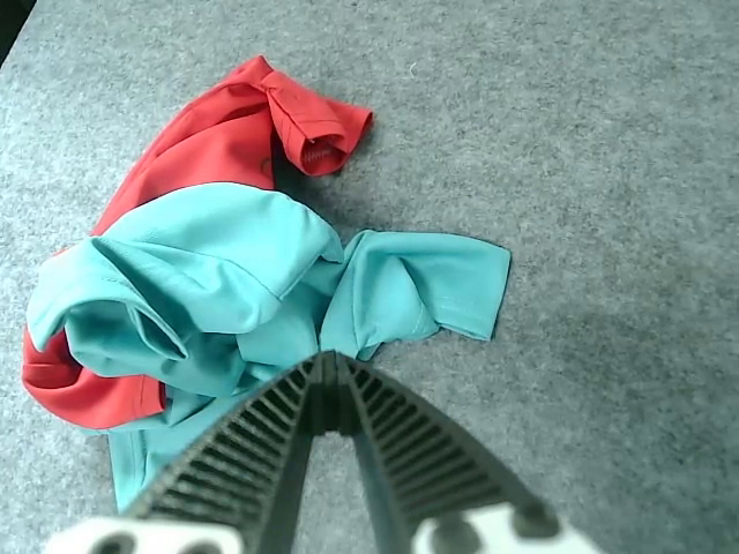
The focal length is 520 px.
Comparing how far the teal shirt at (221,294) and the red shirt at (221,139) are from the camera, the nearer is the teal shirt.
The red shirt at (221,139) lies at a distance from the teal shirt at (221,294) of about 98 millimetres.
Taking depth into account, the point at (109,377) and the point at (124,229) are 89 millimetres apart.
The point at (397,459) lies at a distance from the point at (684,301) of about 249 millimetres.
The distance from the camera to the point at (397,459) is 94 millimetres.
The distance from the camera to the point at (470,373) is 289 millimetres.
